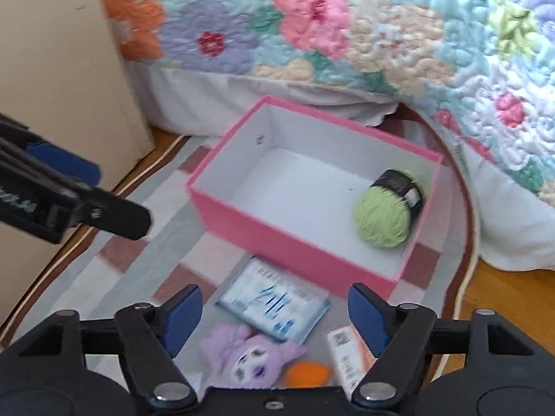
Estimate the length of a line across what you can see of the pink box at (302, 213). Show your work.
Real size ≈ 22.5 cm
Edges: (281, 266), (341, 118)
Apparent size = sqrt((341 - 281)^2 + (266 - 118)^2) = 160 px
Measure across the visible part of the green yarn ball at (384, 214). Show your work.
Real size ≈ 10.9 cm
Edges: (370, 245), (404, 172)
Apparent size = sqrt((404 - 370)^2 + (245 - 172)^2) = 81 px
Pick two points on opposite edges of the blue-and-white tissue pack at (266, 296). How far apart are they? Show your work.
Real size ≈ 12.2 cm
Edges: (233, 278), (315, 324)
Apparent size = sqrt((315 - 233)^2 + (324 - 278)^2) = 94 px
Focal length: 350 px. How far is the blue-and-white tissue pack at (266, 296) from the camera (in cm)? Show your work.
Distance from the camera = focal length * real size / apparent size = 350 * 12.2 / 94 = 45.4 cm
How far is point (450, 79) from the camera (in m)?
0.339
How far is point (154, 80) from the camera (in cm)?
56.7
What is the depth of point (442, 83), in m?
0.352
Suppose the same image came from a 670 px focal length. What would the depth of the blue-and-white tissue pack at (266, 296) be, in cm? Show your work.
Distance from the camera = focal length * real size / apparent size = 670 * 12.2 / 94 = 87.0 cm
